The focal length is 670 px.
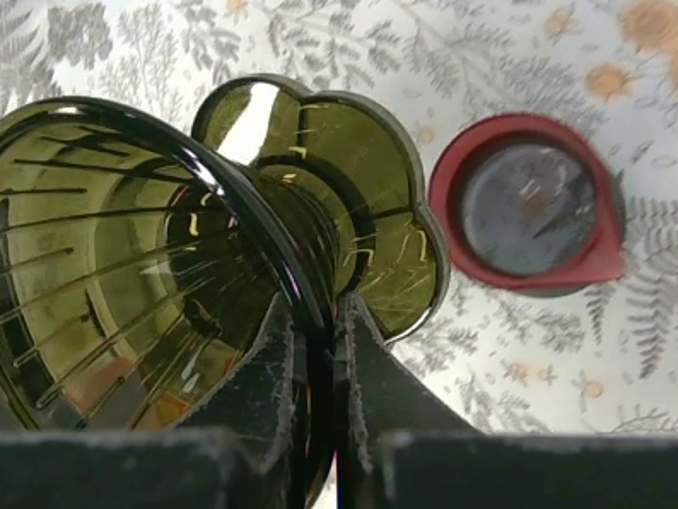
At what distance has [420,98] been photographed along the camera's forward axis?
16.43 inches

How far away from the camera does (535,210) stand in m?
0.388

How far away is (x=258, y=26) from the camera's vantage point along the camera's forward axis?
0.460m

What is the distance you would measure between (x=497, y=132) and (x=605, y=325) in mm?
152

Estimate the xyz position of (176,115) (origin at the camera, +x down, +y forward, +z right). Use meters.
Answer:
(-0.102, 0.485, -0.119)

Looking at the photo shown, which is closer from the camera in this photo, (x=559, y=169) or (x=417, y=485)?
(x=417, y=485)

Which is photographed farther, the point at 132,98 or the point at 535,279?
the point at 132,98

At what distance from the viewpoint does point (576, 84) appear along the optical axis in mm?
383

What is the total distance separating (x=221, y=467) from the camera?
36 mm

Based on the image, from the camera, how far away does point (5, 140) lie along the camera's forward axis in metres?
0.141

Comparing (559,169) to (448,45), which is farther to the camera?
(448,45)

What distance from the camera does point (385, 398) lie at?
0.290 feet

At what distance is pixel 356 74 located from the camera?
43.3cm

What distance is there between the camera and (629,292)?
0.373m

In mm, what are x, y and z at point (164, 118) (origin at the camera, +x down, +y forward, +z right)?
(-100, 488, -128)

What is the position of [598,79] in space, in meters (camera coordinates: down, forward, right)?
(-0.100, 0.379, 0.148)

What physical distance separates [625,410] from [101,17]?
1.506ft

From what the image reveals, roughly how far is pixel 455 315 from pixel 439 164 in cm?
14.4

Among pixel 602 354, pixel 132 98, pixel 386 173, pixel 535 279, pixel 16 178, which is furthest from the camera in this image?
pixel 132 98

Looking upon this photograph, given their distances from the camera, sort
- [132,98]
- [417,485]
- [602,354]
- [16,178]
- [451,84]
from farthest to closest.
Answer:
[132,98]
[451,84]
[602,354]
[16,178]
[417,485]

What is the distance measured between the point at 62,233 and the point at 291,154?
0.065 m

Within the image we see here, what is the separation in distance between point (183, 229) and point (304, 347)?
0.097 m
